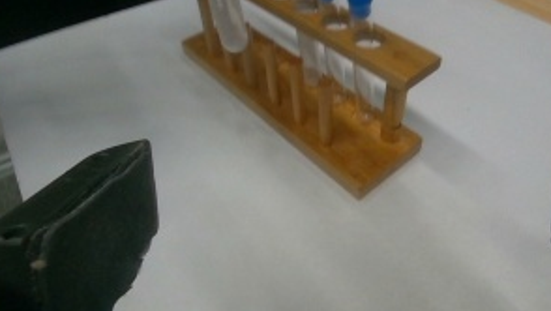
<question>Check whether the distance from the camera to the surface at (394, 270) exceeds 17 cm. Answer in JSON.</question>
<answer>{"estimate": true}</answer>
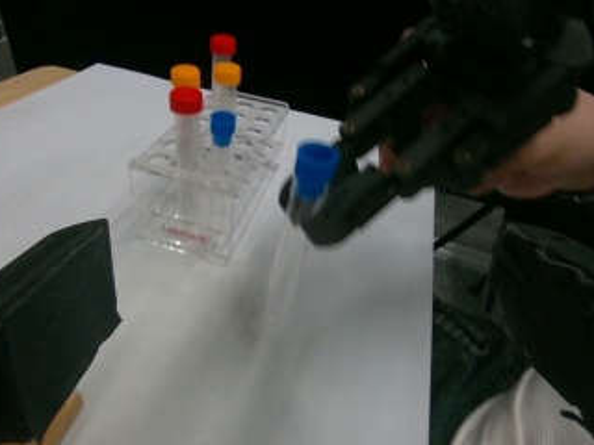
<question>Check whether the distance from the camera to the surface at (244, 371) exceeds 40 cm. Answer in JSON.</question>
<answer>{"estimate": false}</answer>
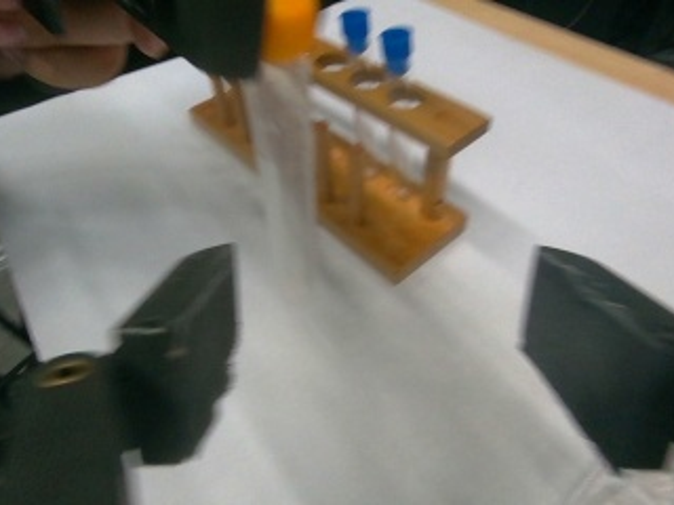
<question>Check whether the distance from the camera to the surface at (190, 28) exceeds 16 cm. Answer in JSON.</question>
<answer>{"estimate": false}</answer>
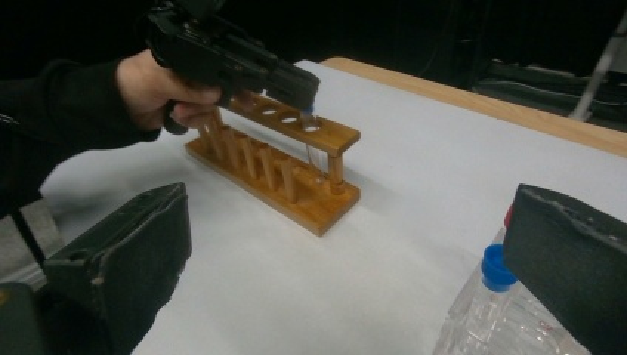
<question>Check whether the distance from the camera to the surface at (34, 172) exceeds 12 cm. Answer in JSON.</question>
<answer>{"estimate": true}</answer>
